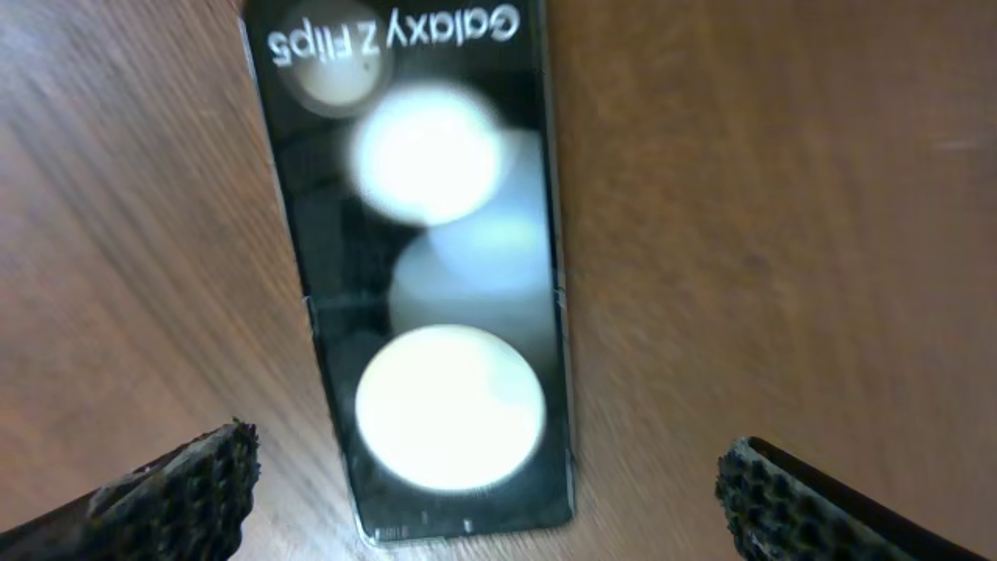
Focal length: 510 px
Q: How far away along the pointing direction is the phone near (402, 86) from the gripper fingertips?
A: 63 millimetres.
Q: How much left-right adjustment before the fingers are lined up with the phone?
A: 23 millimetres left.
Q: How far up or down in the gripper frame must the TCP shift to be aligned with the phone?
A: 61 millimetres up.
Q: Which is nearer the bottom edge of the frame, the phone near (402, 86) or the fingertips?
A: The fingertips.
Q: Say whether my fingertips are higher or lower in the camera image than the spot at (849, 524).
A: Higher.
